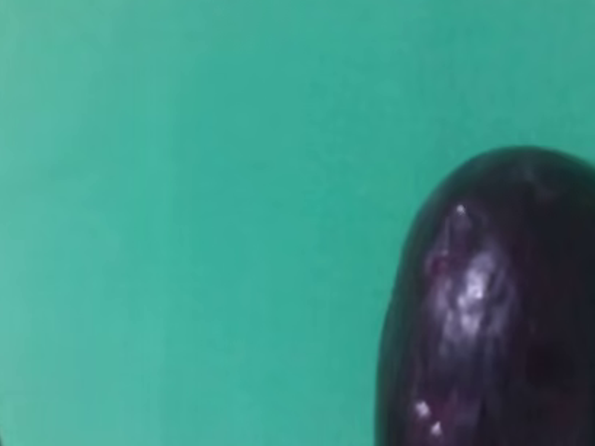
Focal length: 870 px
- Camera-to-pixel <422, 385> range in centimetres?
= 15.0
- In three-dimensional space, how far apart are the eggplant near <508, 363> and pixel <349, 21> in centimetres?
= 8.8
- I'm trying to figure out if the eggplant near <508, 363> or pixel <568, 67> is closer to the camera. Which?
= eggplant near <508, 363>
- Tell me how far into the scene pixel <520, 138> sits, measured from the camera. In centimetres, please.
= 18.5
- Quick one: depth of pixel <234, 375> in centimetres?
= 21.0
- What depth would a depth sensor at the camera report for pixel <349, 21> in centimetres?
= 19.4
- Estimate the distance that separates pixel <568, 67> and pixel <234, 375>. In centimetres, please.
= 10.3
- How far is pixel <538, 32> from where the picture was taken in centimetres?
= 18.2
